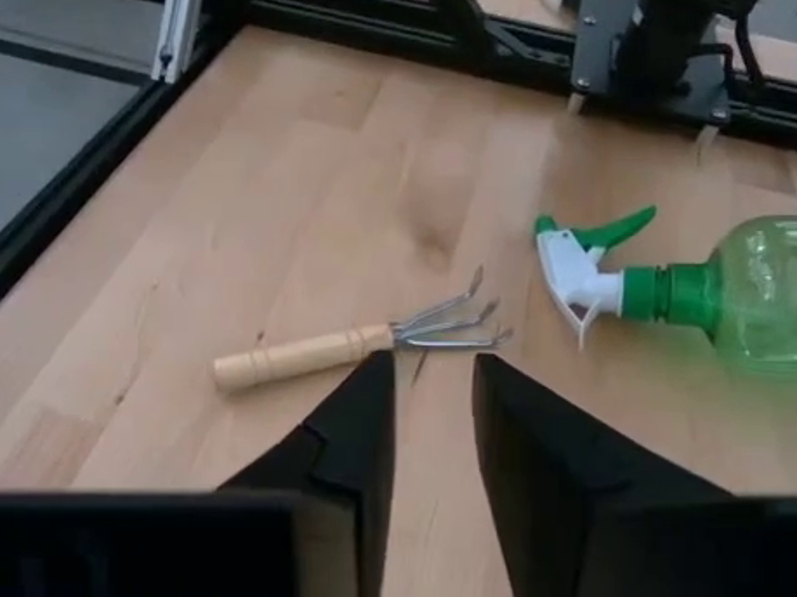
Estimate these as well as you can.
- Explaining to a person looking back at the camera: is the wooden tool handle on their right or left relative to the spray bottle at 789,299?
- right
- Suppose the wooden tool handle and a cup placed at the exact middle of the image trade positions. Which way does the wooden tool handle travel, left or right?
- right
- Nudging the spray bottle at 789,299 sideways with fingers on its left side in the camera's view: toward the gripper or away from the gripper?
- away from the gripper
